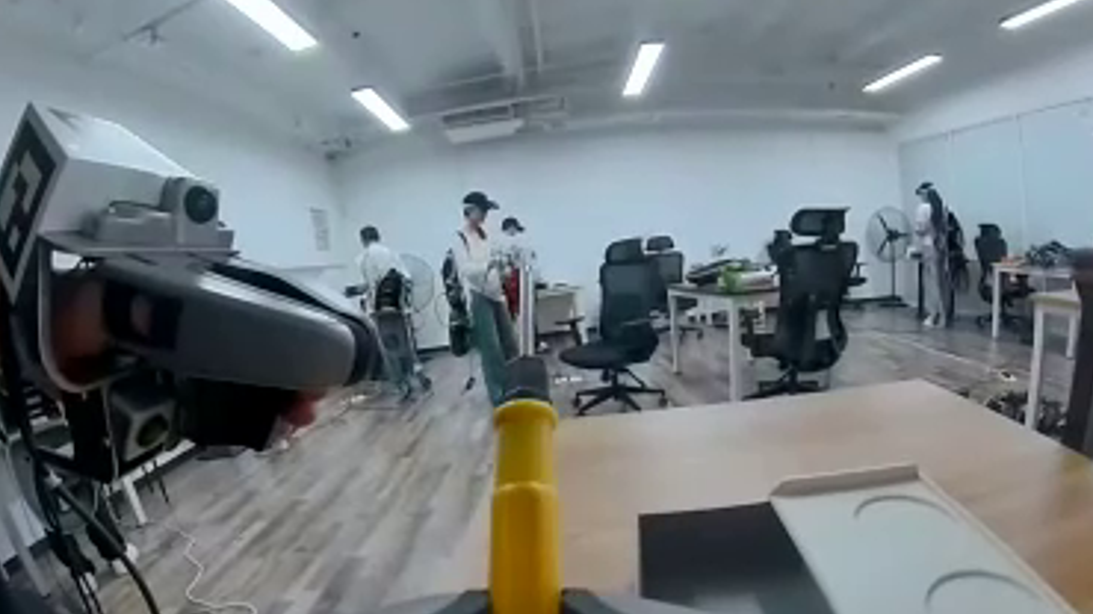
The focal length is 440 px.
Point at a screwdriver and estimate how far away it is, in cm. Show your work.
Position in the image: (521, 580)
Edges: (488, 588), (562, 588)
Size in the image = 562 - 488 = 74 px
Physical size ~ 2.0 cm
Depth = focal length * physical size / size in the image = 440 * 2.0 / 74 = 11.9 cm
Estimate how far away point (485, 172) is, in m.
5.338
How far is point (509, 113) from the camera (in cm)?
491.1
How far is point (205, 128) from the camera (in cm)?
320.6
